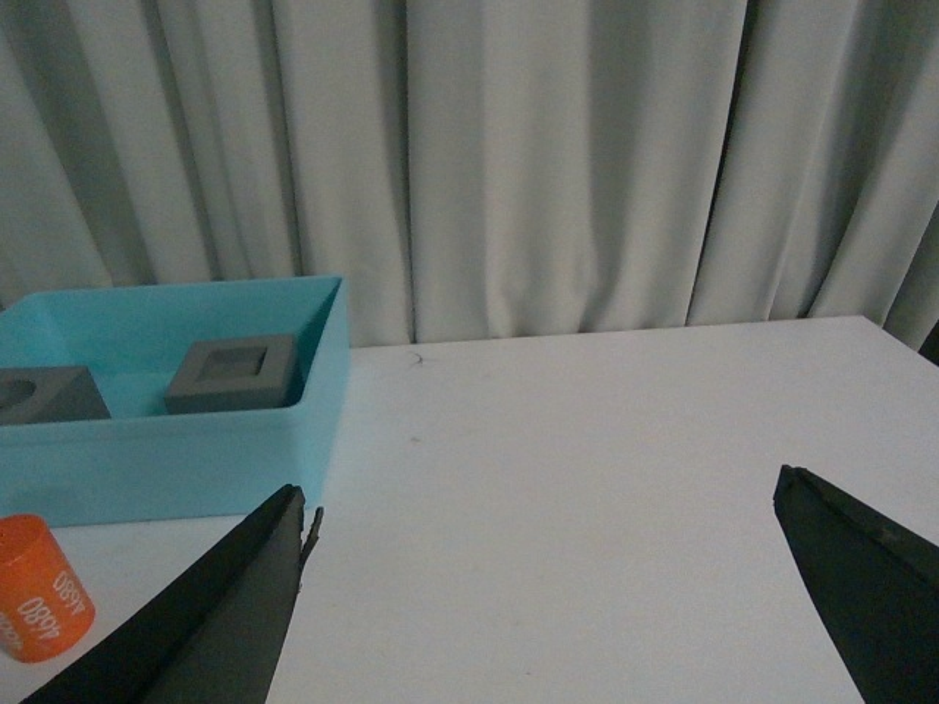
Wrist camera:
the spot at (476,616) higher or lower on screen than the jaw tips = lower
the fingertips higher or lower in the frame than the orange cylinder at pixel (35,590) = higher
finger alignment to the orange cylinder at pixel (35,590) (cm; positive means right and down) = [-25.8, 21.2]
